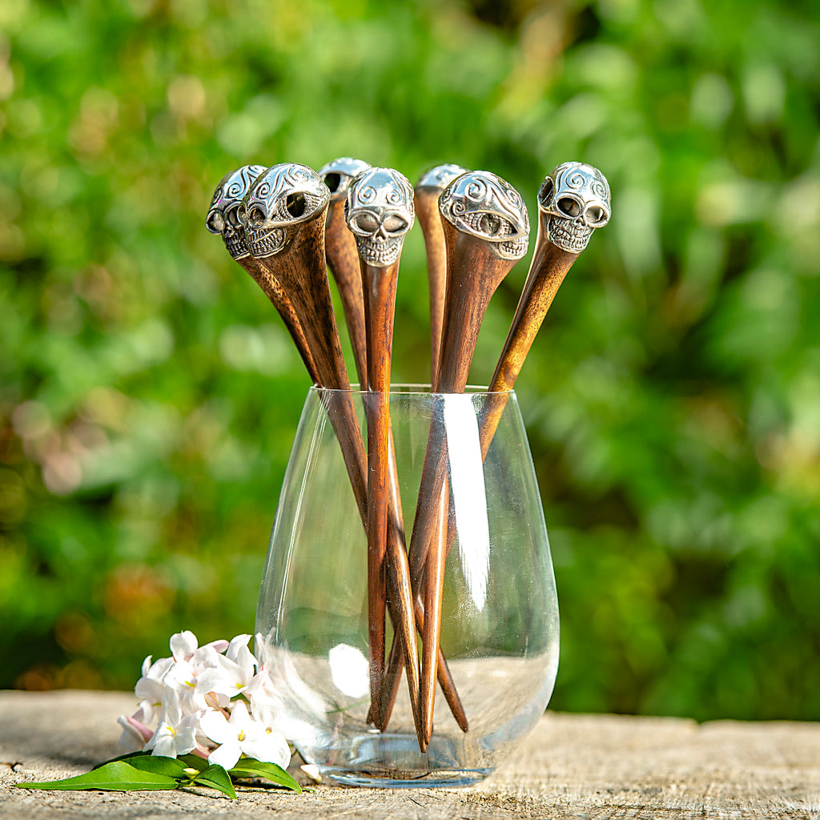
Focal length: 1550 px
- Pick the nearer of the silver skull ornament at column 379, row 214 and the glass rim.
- The silver skull ornament.
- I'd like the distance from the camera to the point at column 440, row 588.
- About 46.2 cm.
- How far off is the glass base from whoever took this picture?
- About 47.2 cm.
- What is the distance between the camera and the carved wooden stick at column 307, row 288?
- About 46.8 cm.
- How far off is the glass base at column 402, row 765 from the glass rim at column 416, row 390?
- About 12.0 cm.
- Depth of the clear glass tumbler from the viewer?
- About 46.4 cm.
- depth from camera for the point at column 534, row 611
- About 47.6 cm.
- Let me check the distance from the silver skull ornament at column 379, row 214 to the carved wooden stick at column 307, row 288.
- About 4.0 cm.
